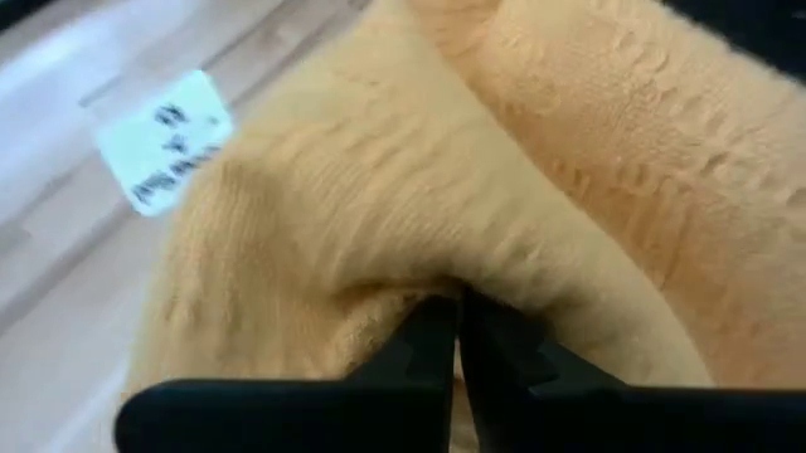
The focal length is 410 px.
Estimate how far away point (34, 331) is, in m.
0.25
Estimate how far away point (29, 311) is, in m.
0.25
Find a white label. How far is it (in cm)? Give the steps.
Position in the image: (160, 140)
Endpoints: (118, 179), (226, 109)
Span in pixels = sqrt((226 - 118)^2 + (179 - 109)^2) = 129 px
True span ≈ 9.8 cm
Distance = focal length * true span / span in pixels = 410 * 9.8 / 129 = 31.1 cm
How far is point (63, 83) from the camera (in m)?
0.33
